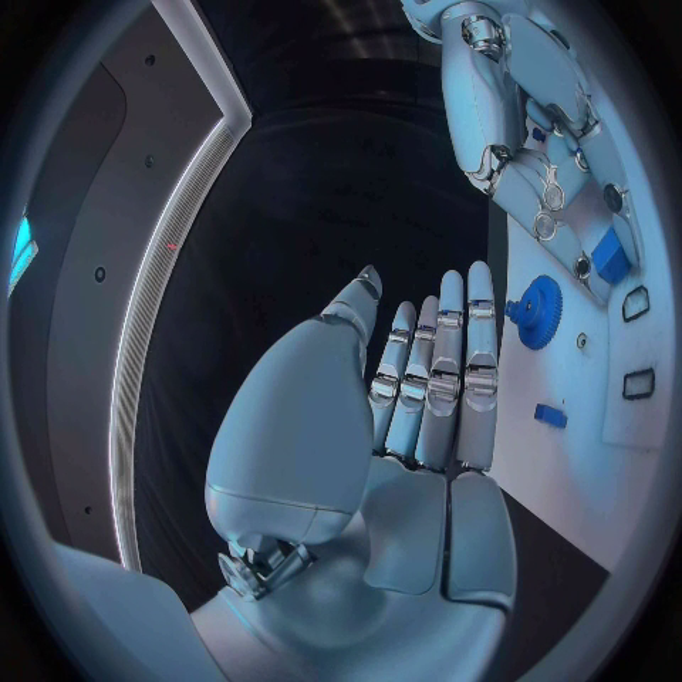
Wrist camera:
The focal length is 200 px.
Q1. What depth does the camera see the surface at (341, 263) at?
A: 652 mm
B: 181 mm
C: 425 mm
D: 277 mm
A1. A

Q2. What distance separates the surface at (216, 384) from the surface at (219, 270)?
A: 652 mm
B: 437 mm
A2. B

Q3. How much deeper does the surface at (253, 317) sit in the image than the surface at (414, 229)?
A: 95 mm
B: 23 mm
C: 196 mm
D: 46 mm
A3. A

